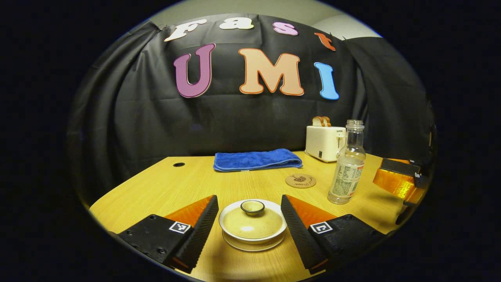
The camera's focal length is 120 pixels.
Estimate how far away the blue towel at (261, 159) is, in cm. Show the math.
Real size ~ 34.4 cm
Edges: (214, 162), (298, 157)
Apparent size = sqrt((298 - 214)**2 + (162 - 157)**2) = 84 px
Distance from the camera = focal length * real size / apparent size = 120 * 34.4 / 84 = 49.1 cm
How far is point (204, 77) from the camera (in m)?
0.501
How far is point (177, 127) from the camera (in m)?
0.598
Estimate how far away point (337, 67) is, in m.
0.543
